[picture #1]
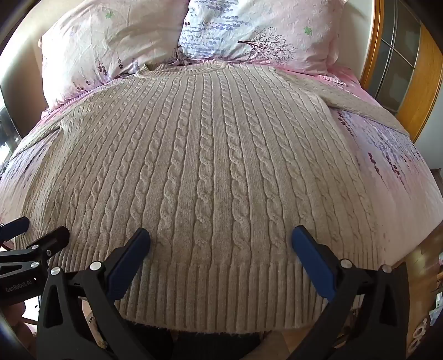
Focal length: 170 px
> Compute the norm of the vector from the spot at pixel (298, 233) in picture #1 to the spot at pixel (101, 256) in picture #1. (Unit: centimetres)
13.4 centimetres
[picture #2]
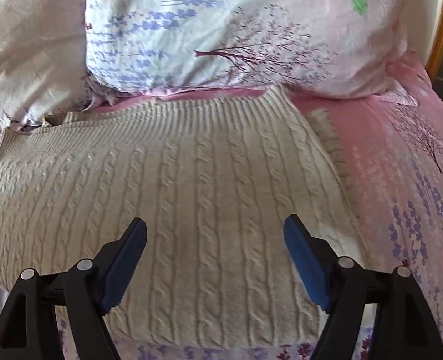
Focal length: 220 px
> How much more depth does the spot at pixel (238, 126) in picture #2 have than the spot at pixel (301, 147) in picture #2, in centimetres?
3.0 centimetres
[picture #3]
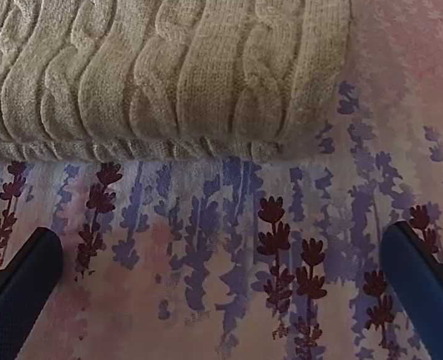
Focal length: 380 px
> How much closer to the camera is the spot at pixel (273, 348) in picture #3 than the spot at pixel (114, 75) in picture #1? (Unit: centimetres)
21.7 centimetres
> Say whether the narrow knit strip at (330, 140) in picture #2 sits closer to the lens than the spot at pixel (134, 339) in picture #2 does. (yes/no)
no
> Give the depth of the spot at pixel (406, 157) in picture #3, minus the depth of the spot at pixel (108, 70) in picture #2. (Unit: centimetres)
-7.3 centimetres
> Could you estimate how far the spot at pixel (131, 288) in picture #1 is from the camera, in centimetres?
8.1 centimetres
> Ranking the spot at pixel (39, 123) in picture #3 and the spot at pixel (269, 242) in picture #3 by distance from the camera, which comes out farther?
the spot at pixel (269, 242) in picture #3
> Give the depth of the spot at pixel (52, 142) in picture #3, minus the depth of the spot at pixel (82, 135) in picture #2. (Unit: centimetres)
-10.9 centimetres
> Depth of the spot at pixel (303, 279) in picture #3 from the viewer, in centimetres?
10.8 centimetres
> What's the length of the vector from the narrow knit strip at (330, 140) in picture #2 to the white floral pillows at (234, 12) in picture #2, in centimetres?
13.7 centimetres
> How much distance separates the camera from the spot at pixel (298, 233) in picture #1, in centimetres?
9.2 centimetres
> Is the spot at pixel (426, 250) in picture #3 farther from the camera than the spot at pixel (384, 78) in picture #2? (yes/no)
no
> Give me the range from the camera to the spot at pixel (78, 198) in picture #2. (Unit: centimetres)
15.1 centimetres
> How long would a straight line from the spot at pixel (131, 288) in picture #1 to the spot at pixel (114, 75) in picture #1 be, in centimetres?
46.9 centimetres
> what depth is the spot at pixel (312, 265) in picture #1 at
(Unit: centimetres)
7.2 centimetres
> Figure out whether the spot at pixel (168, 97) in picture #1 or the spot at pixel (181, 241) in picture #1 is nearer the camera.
the spot at pixel (181, 241) in picture #1
